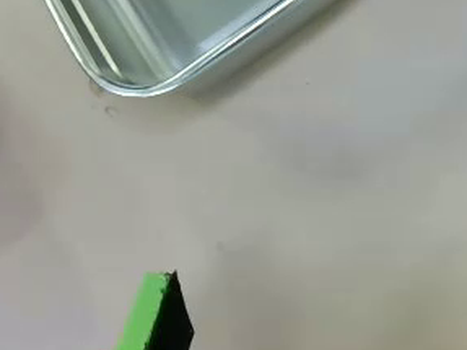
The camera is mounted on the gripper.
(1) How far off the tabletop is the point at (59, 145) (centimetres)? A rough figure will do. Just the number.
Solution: 0
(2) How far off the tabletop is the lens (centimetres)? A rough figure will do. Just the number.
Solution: 24
